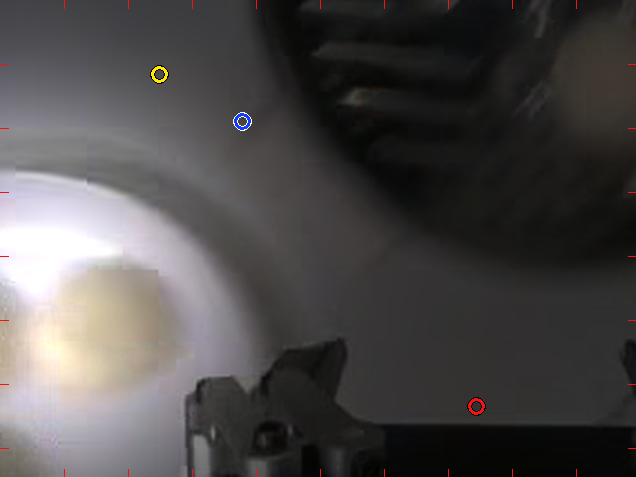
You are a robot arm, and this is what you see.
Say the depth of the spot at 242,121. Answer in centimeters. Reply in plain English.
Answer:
The camera is 51.5 cm from the spot at 242,121.
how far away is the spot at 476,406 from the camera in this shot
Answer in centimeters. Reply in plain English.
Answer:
53.6 cm from the camera.
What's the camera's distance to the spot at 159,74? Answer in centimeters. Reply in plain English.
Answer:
I'd say 51.2 cm.
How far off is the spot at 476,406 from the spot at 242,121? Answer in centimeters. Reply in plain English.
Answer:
About 26.5 cm apart.
